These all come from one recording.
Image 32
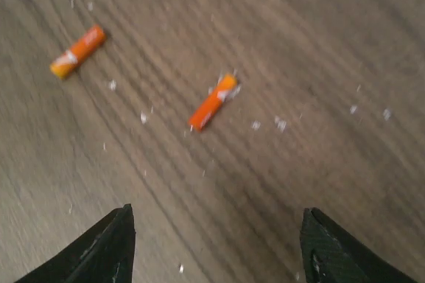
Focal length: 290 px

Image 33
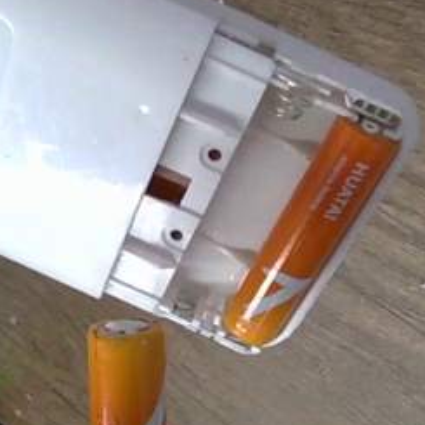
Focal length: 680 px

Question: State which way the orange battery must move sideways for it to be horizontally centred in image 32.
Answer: right

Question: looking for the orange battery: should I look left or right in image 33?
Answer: right

